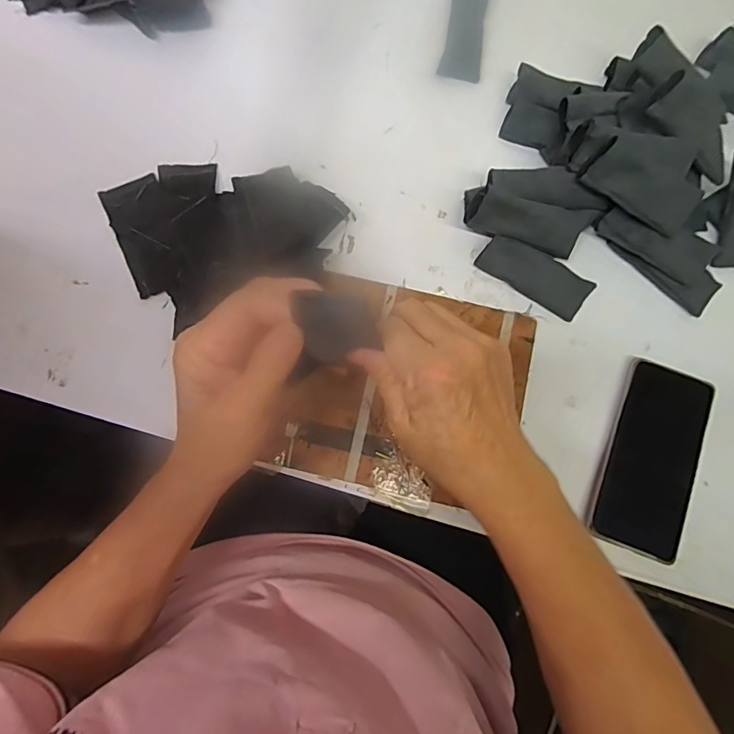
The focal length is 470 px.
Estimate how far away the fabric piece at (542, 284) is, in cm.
43.1
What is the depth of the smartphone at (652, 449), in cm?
40.5
